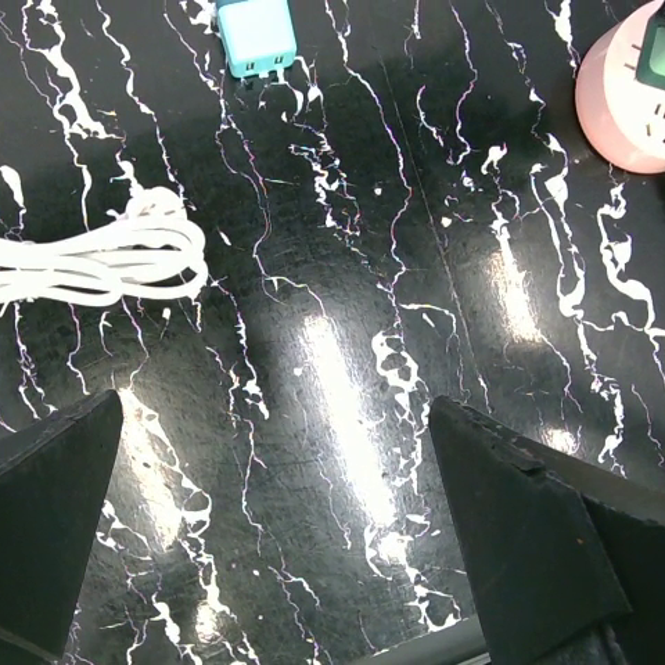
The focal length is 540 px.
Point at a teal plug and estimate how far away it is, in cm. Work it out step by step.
Location: (258, 38)
Endpoints: (222, 40), (293, 28)
Apparent span = √((293 − 222)² + (40 − 28)²) = 72 px
Physical span ≈ 4.2 cm
Distance from the camera = focal length × physical span ÷ apparent span = 540 × 4.2 ÷ 72 = 31.5 cm
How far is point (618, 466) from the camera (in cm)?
36.5
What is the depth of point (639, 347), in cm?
36.4
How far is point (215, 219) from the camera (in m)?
0.338
